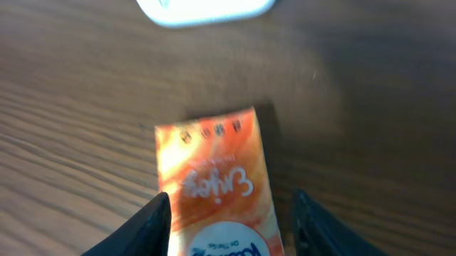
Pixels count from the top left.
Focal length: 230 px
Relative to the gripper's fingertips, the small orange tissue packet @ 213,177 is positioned 0.5 centimeters left, 0.9 centimeters up and 1.0 centimeters forward.
